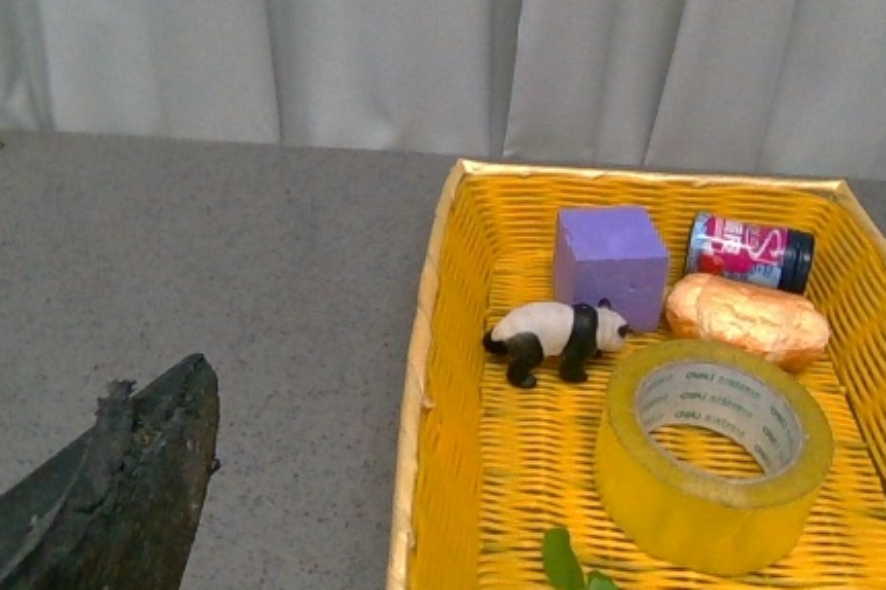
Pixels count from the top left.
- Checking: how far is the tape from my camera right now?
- 36.9 centimetres
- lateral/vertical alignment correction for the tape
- right by 9.0 centimetres / down by 22.8 centimetres
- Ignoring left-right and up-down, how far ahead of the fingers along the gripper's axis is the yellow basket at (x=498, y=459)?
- 24.1 centimetres
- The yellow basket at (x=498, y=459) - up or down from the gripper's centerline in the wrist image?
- down
